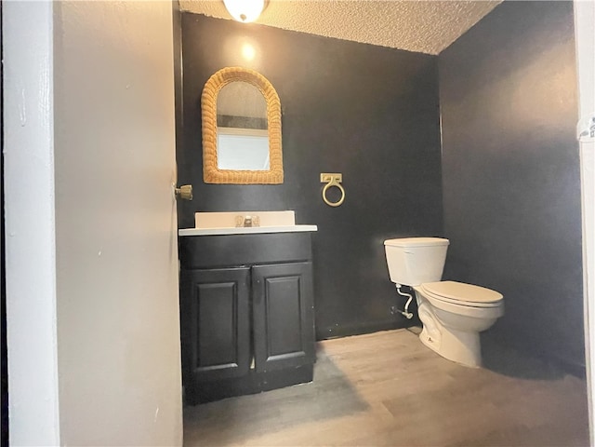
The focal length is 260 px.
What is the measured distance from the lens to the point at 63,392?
267 millimetres

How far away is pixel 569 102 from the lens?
54.6 inches

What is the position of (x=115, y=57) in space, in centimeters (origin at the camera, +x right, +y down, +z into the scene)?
(-30, -27, 42)

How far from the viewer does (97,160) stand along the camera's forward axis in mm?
349

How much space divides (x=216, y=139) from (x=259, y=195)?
0.45m

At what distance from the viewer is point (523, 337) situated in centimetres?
160

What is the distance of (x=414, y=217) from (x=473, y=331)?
892 millimetres

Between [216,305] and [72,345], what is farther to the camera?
[216,305]

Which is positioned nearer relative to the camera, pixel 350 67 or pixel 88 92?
pixel 88 92

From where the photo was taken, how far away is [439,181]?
84.1 inches

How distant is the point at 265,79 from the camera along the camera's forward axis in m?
1.72

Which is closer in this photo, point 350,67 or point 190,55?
point 190,55

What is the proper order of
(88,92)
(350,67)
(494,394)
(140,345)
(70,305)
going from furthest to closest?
(350,67)
(494,394)
(140,345)
(88,92)
(70,305)

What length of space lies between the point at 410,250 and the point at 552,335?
34.2 inches

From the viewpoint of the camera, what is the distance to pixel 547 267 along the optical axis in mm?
1503

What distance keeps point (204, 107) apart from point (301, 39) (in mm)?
867

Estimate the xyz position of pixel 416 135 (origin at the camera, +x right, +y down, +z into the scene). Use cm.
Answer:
(97, -71, 209)

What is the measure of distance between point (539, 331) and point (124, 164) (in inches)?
85.7

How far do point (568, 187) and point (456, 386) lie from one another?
1.22 metres

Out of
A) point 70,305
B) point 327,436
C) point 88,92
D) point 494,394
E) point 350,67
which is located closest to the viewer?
point 70,305

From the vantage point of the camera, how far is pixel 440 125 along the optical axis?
2.14 m

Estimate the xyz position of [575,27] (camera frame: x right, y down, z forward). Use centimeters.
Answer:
(44, -31, 41)

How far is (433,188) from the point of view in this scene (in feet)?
6.97
